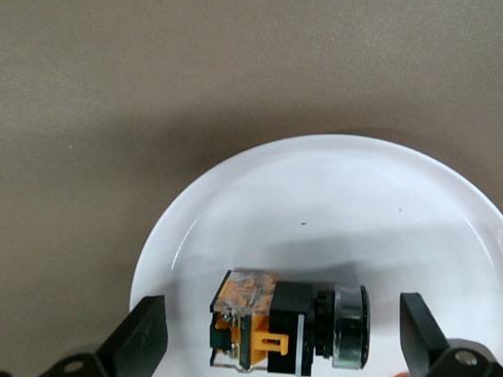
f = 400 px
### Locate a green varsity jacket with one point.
There isn't a green varsity jacket in this view.

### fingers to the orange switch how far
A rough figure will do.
The gap is 12 millimetres.

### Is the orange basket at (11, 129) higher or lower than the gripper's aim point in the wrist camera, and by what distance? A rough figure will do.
I don't see the orange basket anywhere in the frame.

